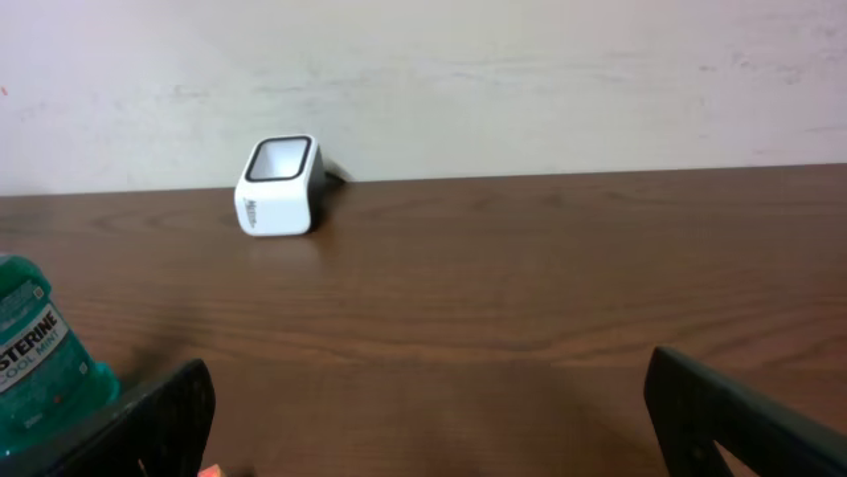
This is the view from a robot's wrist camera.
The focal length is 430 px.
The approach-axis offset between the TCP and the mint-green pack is 12.7 cm.
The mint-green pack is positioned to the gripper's left.
